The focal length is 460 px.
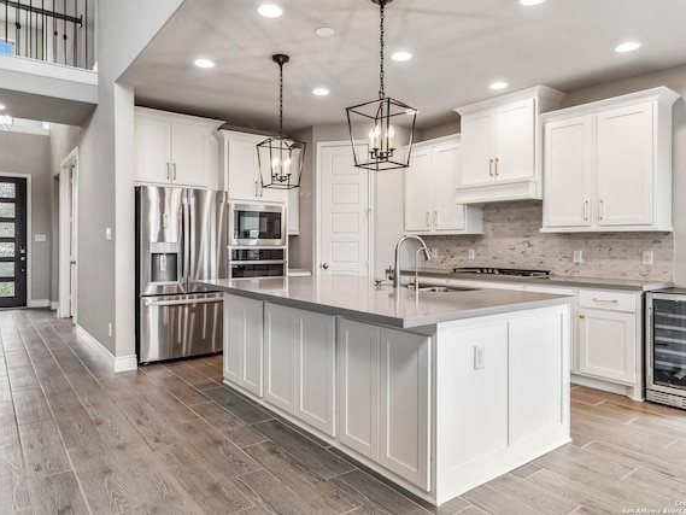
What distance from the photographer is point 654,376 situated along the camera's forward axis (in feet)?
11.5

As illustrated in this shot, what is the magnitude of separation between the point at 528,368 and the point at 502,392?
244mm

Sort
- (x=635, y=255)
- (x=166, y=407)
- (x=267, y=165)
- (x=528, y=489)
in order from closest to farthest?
(x=528, y=489), (x=166, y=407), (x=635, y=255), (x=267, y=165)

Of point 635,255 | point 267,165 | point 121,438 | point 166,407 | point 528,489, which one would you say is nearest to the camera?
point 528,489

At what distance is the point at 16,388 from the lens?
3.78 metres

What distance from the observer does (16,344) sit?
213 inches

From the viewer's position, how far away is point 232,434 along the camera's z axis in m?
2.88

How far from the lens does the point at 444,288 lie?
316 centimetres

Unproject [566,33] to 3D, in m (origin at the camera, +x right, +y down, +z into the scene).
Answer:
(1.55, -1.56, 3.23)

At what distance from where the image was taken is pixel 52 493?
2200 millimetres

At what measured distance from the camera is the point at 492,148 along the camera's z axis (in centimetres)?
468

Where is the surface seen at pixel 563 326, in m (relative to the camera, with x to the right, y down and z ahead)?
(1.29, 0.40, 2.72)

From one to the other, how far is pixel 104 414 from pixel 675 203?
4.70m

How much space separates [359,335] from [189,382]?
2.17 metres

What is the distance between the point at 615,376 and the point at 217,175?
4.38m

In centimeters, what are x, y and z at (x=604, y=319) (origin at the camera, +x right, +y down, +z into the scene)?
(211, 50, 376)

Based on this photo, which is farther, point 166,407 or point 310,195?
point 310,195

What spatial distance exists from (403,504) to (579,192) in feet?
10.5

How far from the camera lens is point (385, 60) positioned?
379cm

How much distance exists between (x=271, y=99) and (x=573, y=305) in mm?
3541

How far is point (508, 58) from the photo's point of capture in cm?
370

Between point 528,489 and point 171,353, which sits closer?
point 528,489

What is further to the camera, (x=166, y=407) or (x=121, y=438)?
(x=166, y=407)
